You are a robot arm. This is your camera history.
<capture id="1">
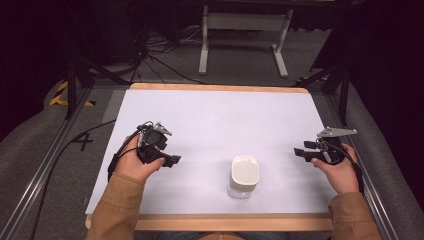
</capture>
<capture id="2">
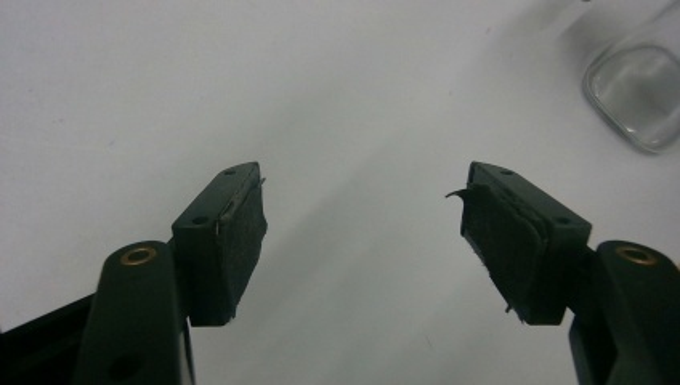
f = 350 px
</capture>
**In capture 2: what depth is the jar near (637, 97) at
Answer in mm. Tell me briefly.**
About 225 mm from the camera.

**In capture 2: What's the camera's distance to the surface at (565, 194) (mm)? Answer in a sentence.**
The camera is 206 mm from the surface at (565, 194).

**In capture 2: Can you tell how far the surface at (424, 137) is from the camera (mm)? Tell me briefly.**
Somewhere near 207 mm.

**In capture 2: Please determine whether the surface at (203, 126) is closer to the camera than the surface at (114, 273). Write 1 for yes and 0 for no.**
0

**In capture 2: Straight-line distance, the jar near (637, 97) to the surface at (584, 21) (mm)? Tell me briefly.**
Looks like 62 mm.

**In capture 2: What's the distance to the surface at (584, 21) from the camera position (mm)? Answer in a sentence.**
The surface at (584, 21) sits about 236 mm away.

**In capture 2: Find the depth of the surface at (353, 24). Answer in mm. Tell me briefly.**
Estimated at 221 mm.

